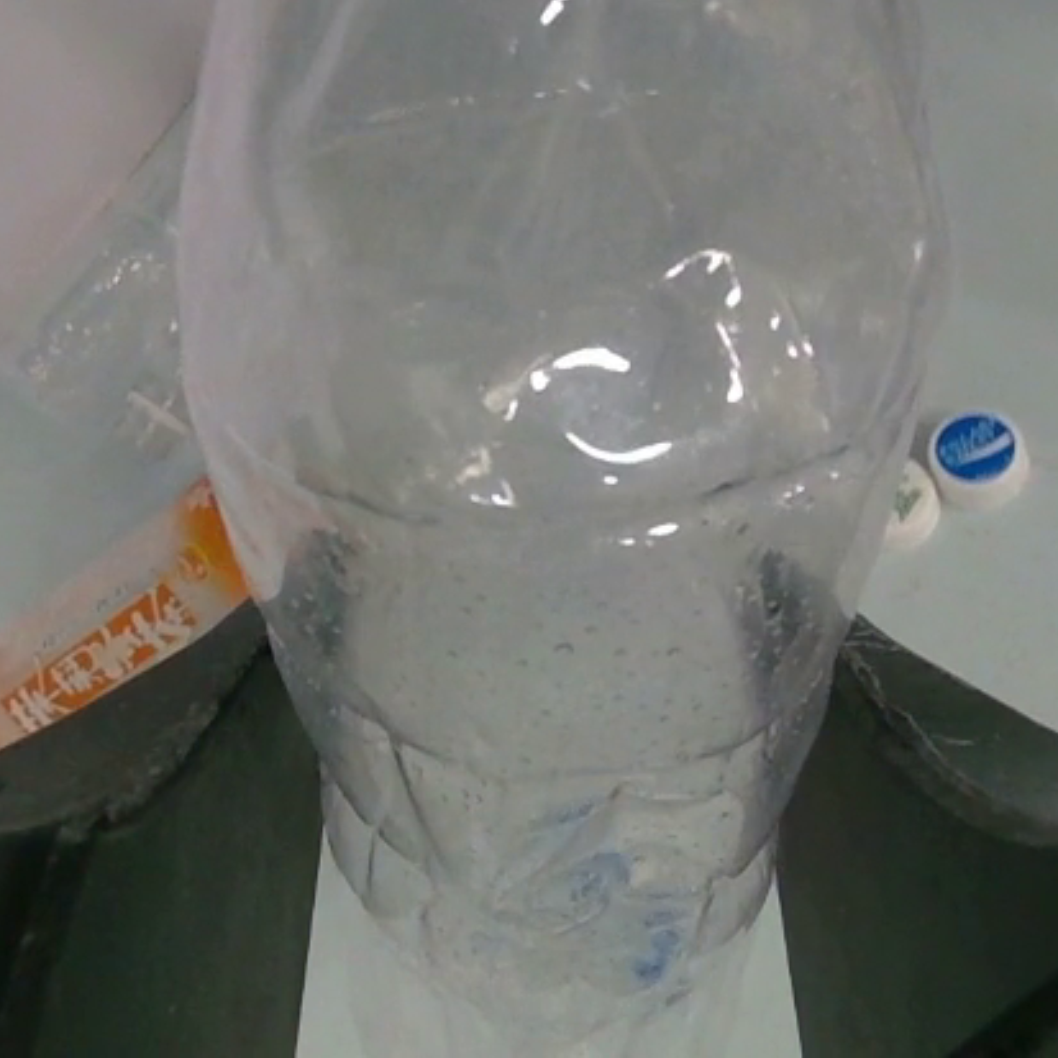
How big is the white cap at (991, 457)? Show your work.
True size ≈ 3.0 cm
Edges: (930, 470), (1026, 451)
Size in the image = √((1026 − 930)² + (470 − 451)²) = 98 px
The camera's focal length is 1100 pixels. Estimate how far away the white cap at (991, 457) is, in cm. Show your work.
Depth = focal length × true size ÷ size in the image = 1100 × 3.0 ÷ 98 = 33.7 cm
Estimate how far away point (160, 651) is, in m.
0.41
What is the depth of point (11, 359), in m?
0.50
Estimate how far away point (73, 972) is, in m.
0.06
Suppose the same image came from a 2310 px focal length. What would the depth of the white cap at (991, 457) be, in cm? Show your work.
Depth = focal length × true size ÷ size in the image = 2310 × 3.0 ÷ 98 = 70.7 cm
